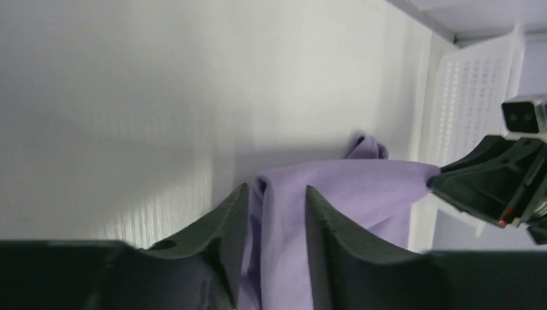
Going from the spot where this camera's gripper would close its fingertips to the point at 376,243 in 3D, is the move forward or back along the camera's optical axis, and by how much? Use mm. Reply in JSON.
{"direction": "back", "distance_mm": 73}

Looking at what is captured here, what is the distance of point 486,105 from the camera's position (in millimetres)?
435

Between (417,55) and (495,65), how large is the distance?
126 millimetres

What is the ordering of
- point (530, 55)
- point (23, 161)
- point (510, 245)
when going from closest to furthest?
point (23, 161) < point (530, 55) < point (510, 245)

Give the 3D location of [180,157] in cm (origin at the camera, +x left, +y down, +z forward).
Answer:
(5.5, 0.0, 15.6)

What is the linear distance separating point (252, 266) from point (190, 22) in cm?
16.3

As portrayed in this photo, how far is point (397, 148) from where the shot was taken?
1.327 ft

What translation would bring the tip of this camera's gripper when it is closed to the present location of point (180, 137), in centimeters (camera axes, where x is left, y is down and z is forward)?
(5.3, -2.9, 0.5)

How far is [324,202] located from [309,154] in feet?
0.435

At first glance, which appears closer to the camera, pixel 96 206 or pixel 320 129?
pixel 96 206

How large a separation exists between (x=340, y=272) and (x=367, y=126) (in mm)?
278

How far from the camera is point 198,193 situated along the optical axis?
0.168 m

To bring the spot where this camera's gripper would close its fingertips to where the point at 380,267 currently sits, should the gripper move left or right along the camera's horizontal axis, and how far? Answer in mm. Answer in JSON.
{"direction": "right", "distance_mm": 18}

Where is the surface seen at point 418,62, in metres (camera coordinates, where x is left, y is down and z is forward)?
(-0.211, -0.143, 0.416)

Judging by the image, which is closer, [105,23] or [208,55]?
[105,23]

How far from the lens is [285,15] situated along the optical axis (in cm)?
19.7

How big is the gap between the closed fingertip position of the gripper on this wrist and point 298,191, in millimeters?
69

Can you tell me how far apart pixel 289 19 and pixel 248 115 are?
79mm

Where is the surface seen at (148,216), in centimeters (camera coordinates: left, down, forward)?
(6.9, 3.1, 14.7)

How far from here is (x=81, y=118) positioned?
0.119 meters

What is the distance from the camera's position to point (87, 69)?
0.118 m

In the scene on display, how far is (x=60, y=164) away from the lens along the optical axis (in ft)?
0.380

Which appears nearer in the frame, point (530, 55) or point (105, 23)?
point (105, 23)

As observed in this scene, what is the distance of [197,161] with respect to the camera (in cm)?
16.4

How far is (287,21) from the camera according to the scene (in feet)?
0.656

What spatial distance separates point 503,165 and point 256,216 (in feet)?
0.878

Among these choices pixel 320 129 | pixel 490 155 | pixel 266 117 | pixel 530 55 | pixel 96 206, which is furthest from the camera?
pixel 530 55
